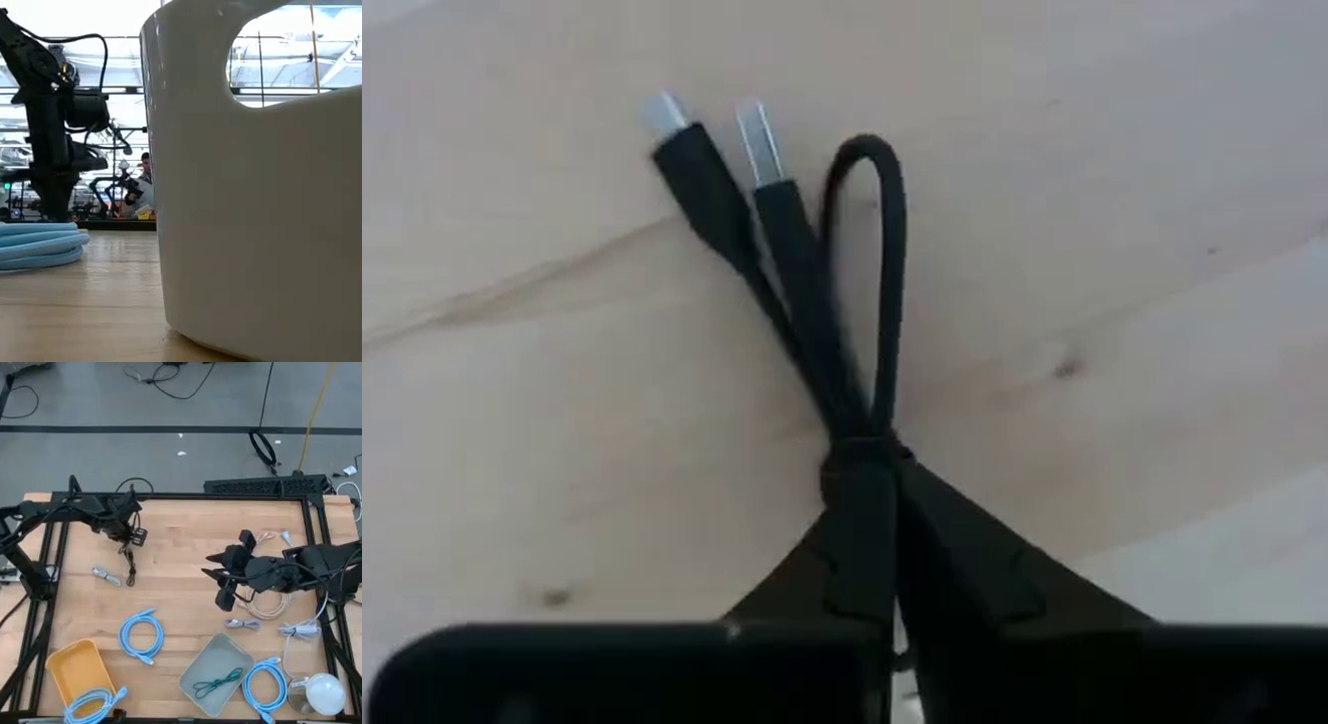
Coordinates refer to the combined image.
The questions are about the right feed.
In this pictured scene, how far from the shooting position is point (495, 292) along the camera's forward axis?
113 mm

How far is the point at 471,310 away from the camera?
0.371 ft

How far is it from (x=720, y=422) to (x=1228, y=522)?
10.6cm

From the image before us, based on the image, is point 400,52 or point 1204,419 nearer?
point 400,52

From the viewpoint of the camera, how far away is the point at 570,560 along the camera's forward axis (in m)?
0.122

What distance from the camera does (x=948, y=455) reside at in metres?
0.127

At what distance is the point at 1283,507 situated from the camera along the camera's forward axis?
13.7 centimetres

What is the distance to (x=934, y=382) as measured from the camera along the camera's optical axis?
0.409 ft

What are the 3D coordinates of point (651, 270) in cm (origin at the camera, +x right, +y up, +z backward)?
(-3.5, 1.6, -11.6)

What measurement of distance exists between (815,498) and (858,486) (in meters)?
0.034

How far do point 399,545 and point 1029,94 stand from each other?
0.469 ft

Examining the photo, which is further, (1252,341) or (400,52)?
(1252,341)

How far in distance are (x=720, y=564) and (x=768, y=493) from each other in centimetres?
1.7

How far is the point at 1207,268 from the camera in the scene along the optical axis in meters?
0.127

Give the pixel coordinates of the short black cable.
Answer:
(841, 303)

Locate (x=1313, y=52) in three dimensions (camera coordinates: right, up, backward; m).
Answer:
(0.087, 0.057, -0.123)

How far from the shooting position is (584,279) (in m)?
0.115
